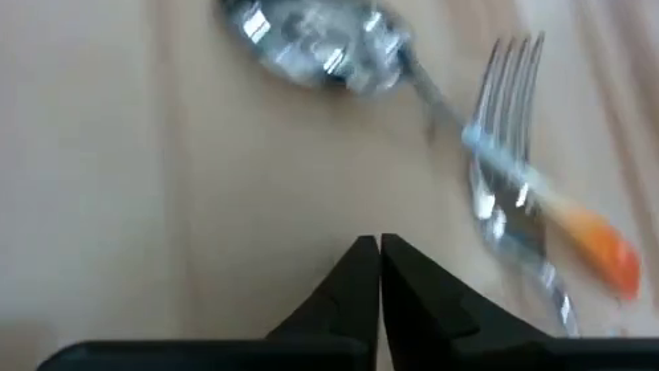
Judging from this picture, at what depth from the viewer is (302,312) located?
67mm

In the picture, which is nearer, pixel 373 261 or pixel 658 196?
pixel 373 261

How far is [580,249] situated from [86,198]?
0.145 meters

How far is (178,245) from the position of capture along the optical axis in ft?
0.309

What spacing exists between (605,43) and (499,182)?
0.101 metres

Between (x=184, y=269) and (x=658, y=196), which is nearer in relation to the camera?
(x=184, y=269)

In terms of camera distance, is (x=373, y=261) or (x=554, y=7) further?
(x=554, y=7)

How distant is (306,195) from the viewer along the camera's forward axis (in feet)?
0.362

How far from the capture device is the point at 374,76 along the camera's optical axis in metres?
0.119

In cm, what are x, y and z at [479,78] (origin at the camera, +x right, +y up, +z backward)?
(5.1, 3.7, -14.5)

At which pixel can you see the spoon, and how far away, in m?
(313, 35), 0.115 m

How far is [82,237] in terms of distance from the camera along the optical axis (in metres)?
0.089

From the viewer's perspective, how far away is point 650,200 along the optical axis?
168 millimetres

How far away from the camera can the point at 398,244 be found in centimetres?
9.8

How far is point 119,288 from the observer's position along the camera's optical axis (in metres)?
0.088

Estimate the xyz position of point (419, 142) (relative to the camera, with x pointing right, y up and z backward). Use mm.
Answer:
(27, 13, -130)

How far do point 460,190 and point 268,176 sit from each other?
60 mm
